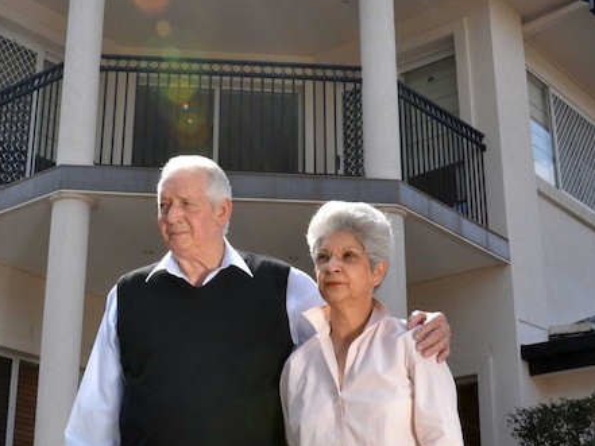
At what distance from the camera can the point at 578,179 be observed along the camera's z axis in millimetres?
12080

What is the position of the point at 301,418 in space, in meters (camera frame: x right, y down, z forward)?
(0.01, 0.51, 2.81)

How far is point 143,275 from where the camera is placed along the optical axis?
10.3ft

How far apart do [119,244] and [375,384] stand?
6698mm

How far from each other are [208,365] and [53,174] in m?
5.85

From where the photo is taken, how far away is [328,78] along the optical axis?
9361mm

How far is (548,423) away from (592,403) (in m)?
0.38

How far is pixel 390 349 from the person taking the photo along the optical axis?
112 inches

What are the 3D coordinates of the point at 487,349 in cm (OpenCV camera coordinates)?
(175, 117, 993)

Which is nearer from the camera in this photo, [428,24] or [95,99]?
[95,99]

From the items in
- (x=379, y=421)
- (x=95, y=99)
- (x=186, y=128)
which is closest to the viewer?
(x=379, y=421)

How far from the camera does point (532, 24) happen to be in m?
11.3

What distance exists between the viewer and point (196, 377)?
2854 millimetres

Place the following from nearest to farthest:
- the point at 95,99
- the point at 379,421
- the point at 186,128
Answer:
the point at 379,421 < the point at 95,99 < the point at 186,128

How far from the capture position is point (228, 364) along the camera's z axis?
2882 mm

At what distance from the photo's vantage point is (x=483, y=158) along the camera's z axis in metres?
10.5

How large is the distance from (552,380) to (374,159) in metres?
2.81

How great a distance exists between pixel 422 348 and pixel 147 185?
5757 mm

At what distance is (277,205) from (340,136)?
2.85 m

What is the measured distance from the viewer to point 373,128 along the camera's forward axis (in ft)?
29.1

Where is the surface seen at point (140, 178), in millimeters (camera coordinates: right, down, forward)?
(-1214, -344, 8377)

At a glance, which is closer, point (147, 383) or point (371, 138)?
point (147, 383)

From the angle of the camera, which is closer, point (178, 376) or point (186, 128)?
point (178, 376)
